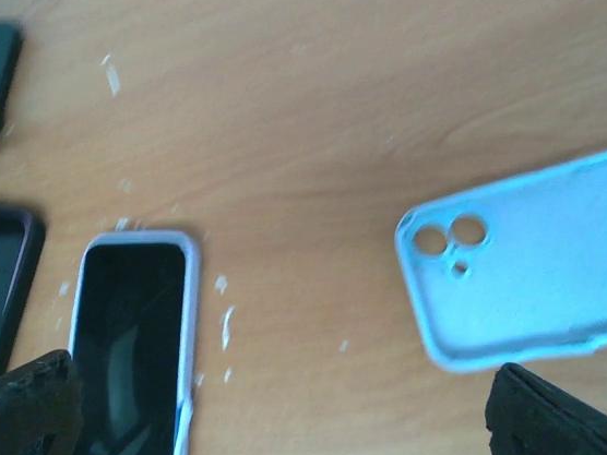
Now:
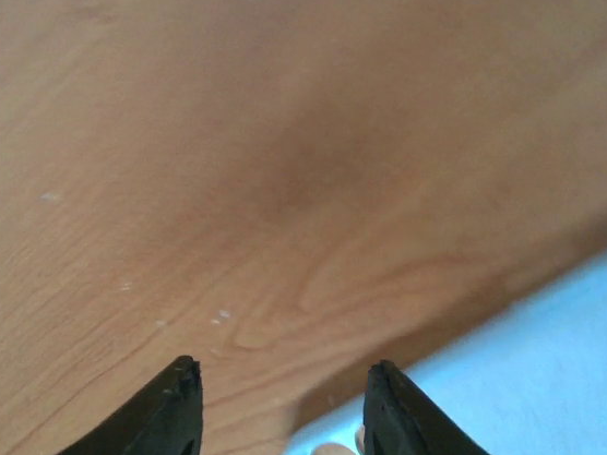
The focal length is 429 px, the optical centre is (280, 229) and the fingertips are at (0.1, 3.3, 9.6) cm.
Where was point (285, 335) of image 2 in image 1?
[426, 159]
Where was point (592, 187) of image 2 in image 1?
out of view
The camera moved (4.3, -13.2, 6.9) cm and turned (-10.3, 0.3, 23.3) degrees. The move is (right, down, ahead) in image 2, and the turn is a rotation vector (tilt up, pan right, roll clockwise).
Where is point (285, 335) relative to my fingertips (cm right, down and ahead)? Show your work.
In image 1: (426, 159)
Lens distortion: small
Without the rotation = (426, 159) rotated by (10.3, -0.3, -23.3) degrees = (374, 23)
Shift in y = 23 − 335 = -312 px
Pixels from centre = 23 − 229 = -206 px
Depth = (focal length × move down − pixels from centre × move ahead) / shift = (429 × (-13.2) − (-206) × 6.9) / (-312) = (-5662.8 − (-1421.4)) / (-312) = -4241.4 / (-312) = 13.6 cm
Right of the camera = (x − centre x) × depth / focal length = (285 − 280) × 13.6 / 429 = 0.2 cm
Down from the camera = (y − centre y) × depth / focal length = (335 − 229) × 13.6 / 429 = 3.4 cm
Offset = (right, down, depth) − fingertips = (0.2, 3.4, 13.6) − (0.1, 3.3, 9.6) = (0.1, 0.1, 4.0) cm
Between the fingers? no
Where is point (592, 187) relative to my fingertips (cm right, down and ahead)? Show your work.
In image 1: out of view, so can't triangulate
Depth by eye ≈ 10.5 cm
Right of the camera ≈ 7.8 cm
Down from the camera ≈ -1.0 cm
Offset = (right, down, depth) − fingertips = (7.8, -1.0, 10.5) − (0.1, 3.3, 9.6) = (7.7, -4.3, 0.9) cm
Between the fingers? no
